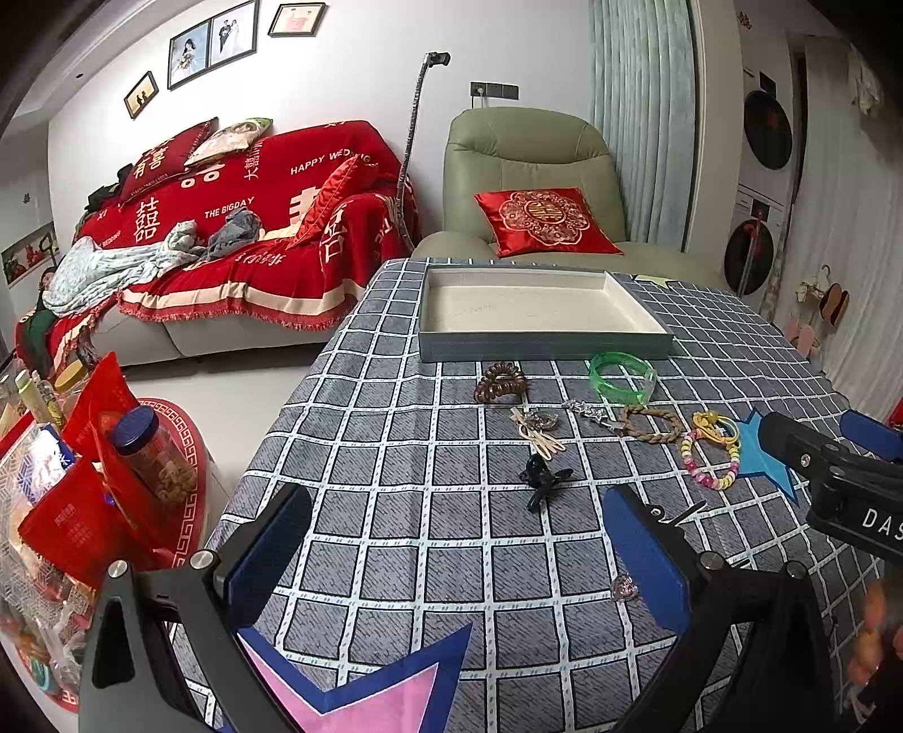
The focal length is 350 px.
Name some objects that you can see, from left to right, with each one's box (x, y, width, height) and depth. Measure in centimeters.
- red pillow: [292, 154, 87, 91]; 97.3 cm
- green leather armchair: [412, 107, 317, 183]; 116.8 cm
- gray shallow box: [419, 265, 254, 98]; 43.9 cm
- brown braided bracelet: [474, 363, 54, 41]; 31.7 cm
- red pillow: [475, 188, 148, 69]; 102.1 cm
- beige cord necklace: [510, 407, 56, 54]; 26.3 cm
- black hair claw clip: [519, 454, 54, 59]; 22.4 cm
- green jade bangle: [589, 352, 68, 54]; 34.0 cm
- brown braided bracelet: [621, 405, 65, 39]; 26.3 cm
- colorful beaded bracelet: [680, 429, 60, 62]; 21.7 cm
- yellow hair tie: [693, 410, 46, 38]; 26.7 cm

